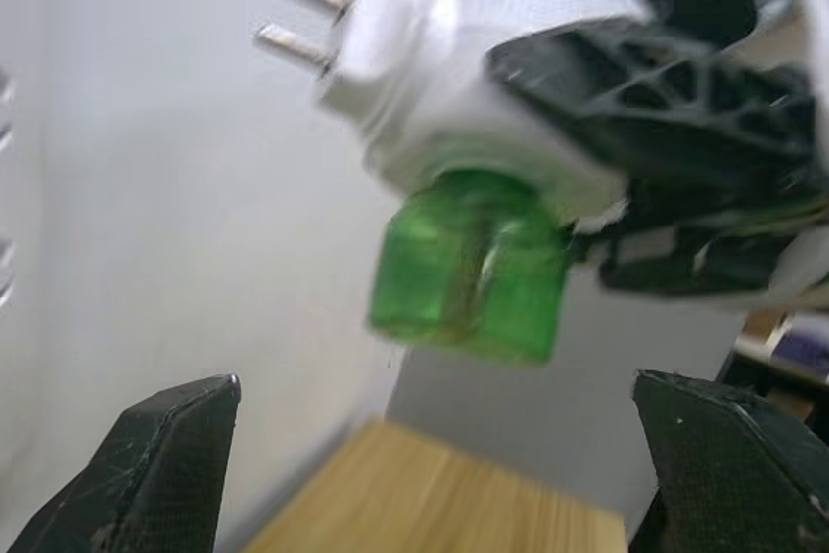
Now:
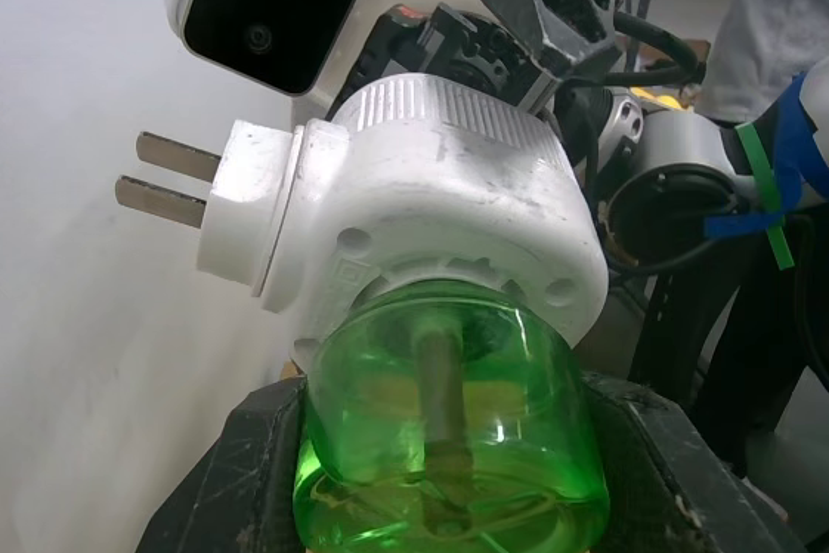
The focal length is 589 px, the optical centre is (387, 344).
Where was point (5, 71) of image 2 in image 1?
[223, 38]
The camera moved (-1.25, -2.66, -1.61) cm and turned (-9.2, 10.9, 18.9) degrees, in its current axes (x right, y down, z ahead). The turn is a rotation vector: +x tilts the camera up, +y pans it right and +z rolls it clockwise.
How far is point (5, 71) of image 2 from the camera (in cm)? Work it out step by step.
In image 1: (223, 38)
Lens distortion: small
Without the rotation = (223, 38) rotated by (9.2, -10.9, -18.9) degrees = (-60, -24)
Disparity in y = -24 - 71 = -95 px
Pixels from centre = -24 - 344 = -368 px
Depth = (focal length · move down - pixels from centre · move ahead) / disparity = (589 · (-2.66) - (-368) · (-1.61)) / (-95) = (-1566.74 - 592.48) / (-95) = -2159.22 / (-95) = 22.7 cm
